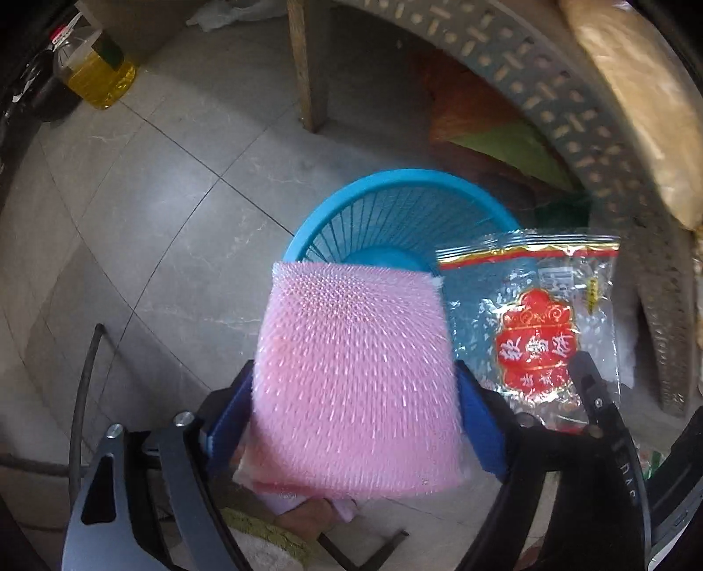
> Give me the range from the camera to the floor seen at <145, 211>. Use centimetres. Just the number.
38.7
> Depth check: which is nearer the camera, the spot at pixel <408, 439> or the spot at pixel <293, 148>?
spot at pixel <408, 439>
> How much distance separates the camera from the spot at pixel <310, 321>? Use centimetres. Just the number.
11.5
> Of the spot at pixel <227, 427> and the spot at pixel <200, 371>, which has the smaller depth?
spot at pixel <227, 427>
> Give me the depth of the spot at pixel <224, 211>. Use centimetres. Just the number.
40.3
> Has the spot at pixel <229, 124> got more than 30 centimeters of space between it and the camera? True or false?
true
